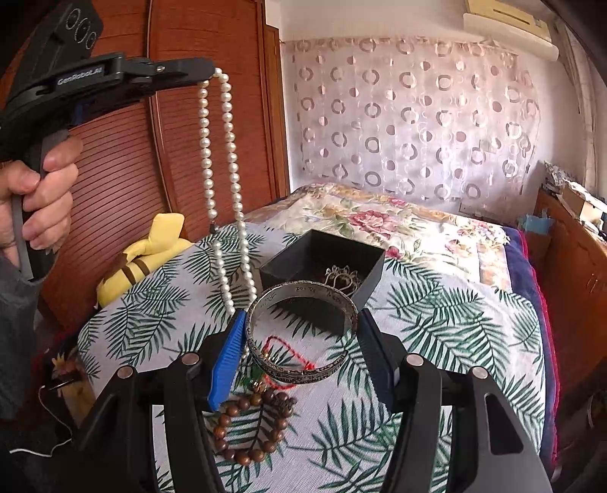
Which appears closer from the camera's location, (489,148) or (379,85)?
(489,148)

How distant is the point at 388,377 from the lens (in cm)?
6.9

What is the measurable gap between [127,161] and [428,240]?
1.334m

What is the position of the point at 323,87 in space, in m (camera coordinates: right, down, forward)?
(0.194, -1.559, 1.745)

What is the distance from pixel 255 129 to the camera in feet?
3.849

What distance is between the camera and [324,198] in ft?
4.478

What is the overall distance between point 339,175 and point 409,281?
2014 millimetres

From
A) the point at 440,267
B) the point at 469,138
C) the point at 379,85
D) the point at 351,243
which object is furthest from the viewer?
the point at 379,85

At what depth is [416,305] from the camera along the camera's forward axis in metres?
0.295

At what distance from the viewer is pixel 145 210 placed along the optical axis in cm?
79.6

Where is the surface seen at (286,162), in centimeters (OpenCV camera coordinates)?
(-16.3, -99.4, 234.6)

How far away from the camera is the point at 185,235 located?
0.982 m

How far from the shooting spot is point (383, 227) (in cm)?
109.4

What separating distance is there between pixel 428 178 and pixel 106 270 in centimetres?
226.7

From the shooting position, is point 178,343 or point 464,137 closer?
point 178,343

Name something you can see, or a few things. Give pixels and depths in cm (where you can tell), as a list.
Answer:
- red string bracelet [283, 347]
- square black jewelry box [323, 262]: 37.9 cm
- long white pearl necklace [224, 182]
- wide engraved silver cuff bangle [302, 332]

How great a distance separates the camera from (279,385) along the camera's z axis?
21.9 cm

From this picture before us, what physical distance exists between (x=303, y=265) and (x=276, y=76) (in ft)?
7.216
